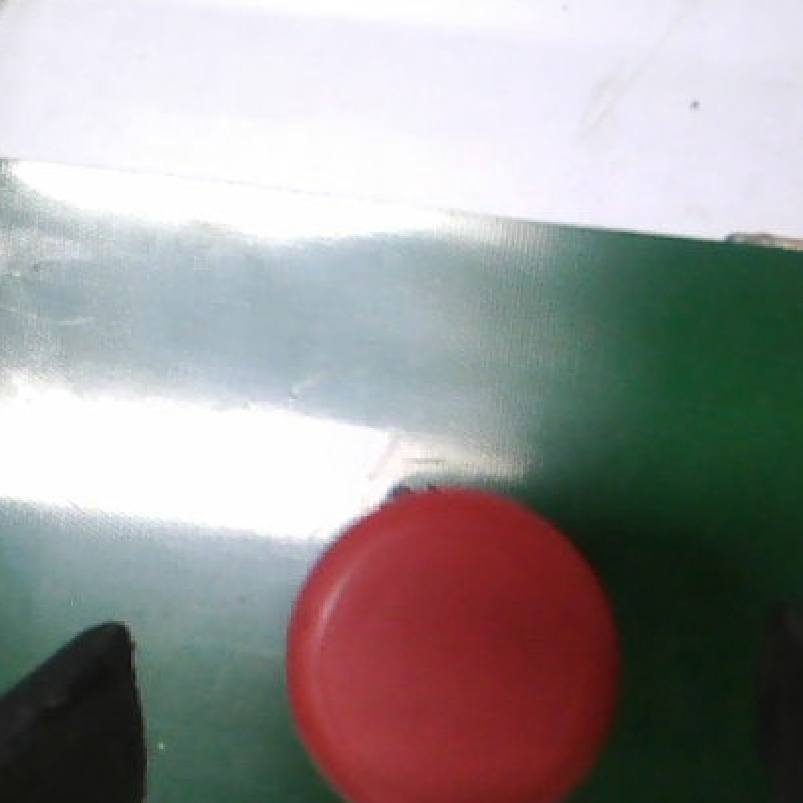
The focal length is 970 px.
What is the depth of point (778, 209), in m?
0.25
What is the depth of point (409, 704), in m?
0.11
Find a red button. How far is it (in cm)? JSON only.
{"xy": [455, 655], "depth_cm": 11.4}
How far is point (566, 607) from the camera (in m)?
0.12
